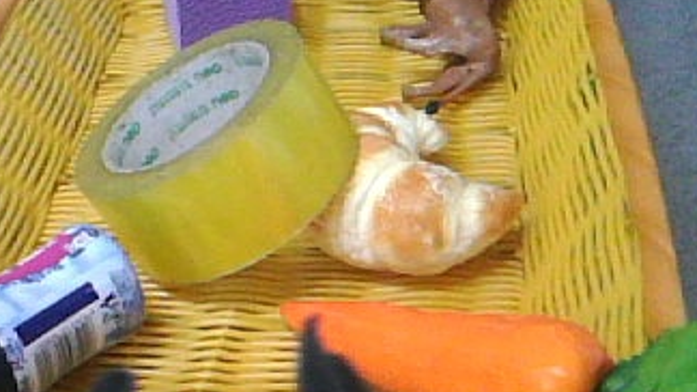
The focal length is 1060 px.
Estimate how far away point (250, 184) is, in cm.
39.8
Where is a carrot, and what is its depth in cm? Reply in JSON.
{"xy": [459, 371], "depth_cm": 33.0}
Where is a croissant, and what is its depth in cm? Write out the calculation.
Pixel: (416, 212)
Opposite edges: (353, 176), (511, 232)
Apparent size = √((511 − 353)² + (232 − 176)²) = 168 px
Actual size ≈ 6.7 cm
Distance = focal length × actual size ÷ apparent size = 1060 × 6.7 ÷ 168 = 42.3 cm
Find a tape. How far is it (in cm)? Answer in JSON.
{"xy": [222, 149], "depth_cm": 39.2}
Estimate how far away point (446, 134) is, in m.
0.483
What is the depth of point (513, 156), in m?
0.499
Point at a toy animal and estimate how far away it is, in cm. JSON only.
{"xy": [450, 20], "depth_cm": 54.1}
